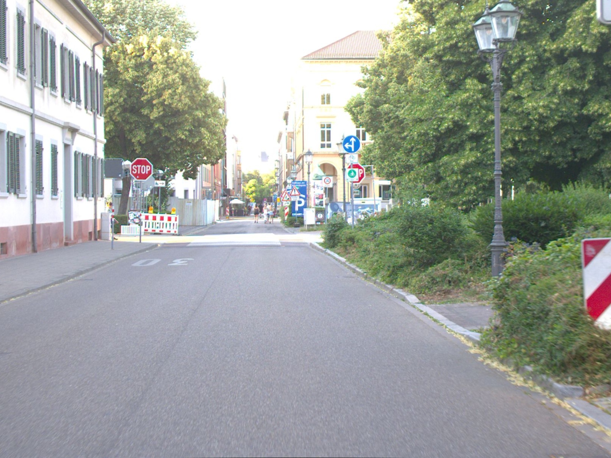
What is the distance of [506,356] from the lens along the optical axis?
42.0 feet

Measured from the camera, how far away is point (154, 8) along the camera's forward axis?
73.4 m

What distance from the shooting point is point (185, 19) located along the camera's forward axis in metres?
73.9

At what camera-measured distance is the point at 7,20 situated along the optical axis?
33.0 metres

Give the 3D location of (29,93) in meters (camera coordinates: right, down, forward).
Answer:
(-7.57, -3.69, 35.75)

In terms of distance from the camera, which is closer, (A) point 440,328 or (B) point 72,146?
(A) point 440,328

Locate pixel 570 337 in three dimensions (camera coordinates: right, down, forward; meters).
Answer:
(2.15, 0.87, 10.63)

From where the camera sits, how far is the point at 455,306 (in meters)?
19.3

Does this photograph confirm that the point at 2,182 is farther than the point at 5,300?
Yes

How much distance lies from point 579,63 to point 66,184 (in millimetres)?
16775

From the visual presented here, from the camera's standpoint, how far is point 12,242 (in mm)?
33243

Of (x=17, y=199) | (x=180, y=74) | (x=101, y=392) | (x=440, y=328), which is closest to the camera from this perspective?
(x=101, y=392)

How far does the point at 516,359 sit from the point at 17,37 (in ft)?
81.4

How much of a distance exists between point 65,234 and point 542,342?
3217cm

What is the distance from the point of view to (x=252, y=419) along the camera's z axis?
9.38 m

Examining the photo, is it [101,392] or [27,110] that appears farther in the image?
[27,110]

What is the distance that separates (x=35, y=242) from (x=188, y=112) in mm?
36313

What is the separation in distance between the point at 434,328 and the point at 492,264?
5706mm

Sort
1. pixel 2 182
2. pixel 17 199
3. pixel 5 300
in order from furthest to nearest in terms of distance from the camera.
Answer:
pixel 17 199 → pixel 2 182 → pixel 5 300

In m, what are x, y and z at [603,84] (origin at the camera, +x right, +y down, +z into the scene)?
(9.35, -4.51, 41.12)

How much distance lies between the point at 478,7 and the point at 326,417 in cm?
3525

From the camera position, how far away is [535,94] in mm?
41180

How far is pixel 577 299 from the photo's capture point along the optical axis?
11.1 metres
